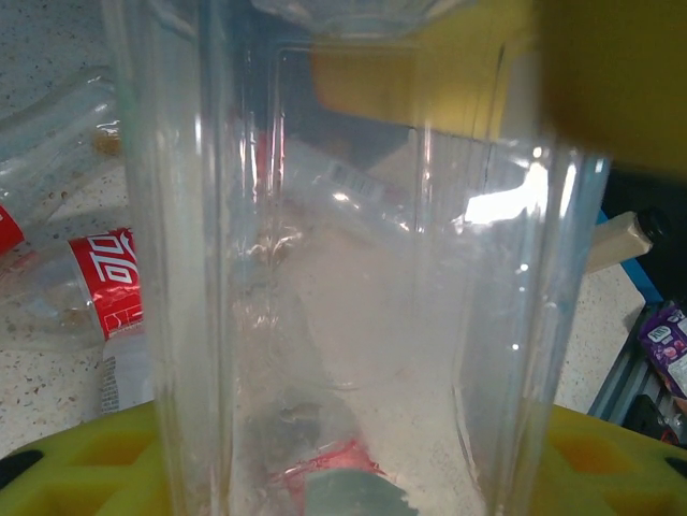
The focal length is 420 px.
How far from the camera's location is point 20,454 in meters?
0.063

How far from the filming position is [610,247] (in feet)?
1.651

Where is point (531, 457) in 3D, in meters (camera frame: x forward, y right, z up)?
(0.065, 0.029, -0.031)

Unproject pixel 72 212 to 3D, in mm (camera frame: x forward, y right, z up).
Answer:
(281, -184, 30)

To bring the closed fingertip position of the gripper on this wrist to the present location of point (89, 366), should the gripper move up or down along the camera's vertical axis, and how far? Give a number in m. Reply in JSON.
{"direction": "down", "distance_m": 0.032}

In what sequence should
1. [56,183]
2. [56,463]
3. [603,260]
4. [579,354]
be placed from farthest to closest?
[603,260] → [579,354] → [56,183] → [56,463]

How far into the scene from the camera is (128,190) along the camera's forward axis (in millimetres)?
296

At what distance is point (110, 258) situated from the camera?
0.224 meters

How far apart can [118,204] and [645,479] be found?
32.1 cm

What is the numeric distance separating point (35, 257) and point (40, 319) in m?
0.046

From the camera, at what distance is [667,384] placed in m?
0.527

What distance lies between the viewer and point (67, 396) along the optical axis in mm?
243

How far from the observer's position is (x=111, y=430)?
7.1 centimetres

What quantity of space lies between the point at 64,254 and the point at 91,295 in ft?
0.090

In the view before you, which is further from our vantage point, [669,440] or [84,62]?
[669,440]

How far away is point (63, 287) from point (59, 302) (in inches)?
0.55

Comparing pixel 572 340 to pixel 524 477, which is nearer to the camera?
pixel 524 477

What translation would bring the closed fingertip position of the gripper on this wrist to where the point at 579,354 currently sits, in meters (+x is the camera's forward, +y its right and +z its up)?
(0.393, 0.275, -0.079)

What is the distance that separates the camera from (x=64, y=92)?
0.306 metres

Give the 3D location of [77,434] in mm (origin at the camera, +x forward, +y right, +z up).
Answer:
(68, -44, -29)

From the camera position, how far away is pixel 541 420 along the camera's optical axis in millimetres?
74

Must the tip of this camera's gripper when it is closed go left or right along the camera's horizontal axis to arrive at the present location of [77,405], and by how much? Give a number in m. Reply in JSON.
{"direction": "left", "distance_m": 0.158}

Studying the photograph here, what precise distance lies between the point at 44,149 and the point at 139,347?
0.166m

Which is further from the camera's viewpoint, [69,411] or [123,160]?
[123,160]

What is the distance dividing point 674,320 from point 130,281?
2.210 ft

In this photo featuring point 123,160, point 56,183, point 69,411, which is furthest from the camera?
point 123,160

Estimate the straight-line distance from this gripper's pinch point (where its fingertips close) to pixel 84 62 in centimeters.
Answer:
35.8
